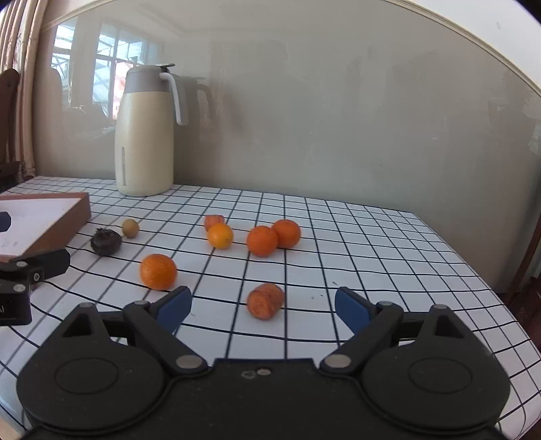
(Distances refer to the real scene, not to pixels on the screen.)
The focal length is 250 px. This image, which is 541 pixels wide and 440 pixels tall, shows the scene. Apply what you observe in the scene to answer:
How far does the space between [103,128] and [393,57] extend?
77.9cm

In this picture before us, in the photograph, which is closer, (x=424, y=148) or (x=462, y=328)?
(x=462, y=328)

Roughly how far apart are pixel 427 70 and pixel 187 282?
70.0 centimetres

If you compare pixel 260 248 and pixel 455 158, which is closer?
pixel 260 248

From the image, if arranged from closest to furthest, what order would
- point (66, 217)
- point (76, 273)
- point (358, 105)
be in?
1. point (76, 273)
2. point (66, 217)
3. point (358, 105)

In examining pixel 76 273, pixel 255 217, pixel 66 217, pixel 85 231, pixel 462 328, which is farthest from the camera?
pixel 255 217

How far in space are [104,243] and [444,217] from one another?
790mm

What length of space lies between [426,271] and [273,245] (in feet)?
0.783

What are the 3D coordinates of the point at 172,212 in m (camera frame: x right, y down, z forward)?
(-0.163, -0.031, 0.427)

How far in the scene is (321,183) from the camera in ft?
1.932

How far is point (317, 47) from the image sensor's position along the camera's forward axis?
45.8 cm

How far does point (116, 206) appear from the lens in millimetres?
431

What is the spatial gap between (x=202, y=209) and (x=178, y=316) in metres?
0.359

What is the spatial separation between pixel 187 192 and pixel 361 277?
0.397m

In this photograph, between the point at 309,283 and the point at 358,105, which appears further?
the point at 358,105

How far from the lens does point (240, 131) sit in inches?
21.74

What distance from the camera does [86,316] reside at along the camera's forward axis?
0.070 meters

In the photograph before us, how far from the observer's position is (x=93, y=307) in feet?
0.249

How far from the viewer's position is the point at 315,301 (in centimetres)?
25.9

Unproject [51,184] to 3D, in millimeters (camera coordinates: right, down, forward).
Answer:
(-593, -125, 508)

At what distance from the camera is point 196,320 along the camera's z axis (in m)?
0.217

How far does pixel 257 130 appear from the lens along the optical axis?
54.9cm

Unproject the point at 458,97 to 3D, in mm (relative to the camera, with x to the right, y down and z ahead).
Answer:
(520, -355, 458)
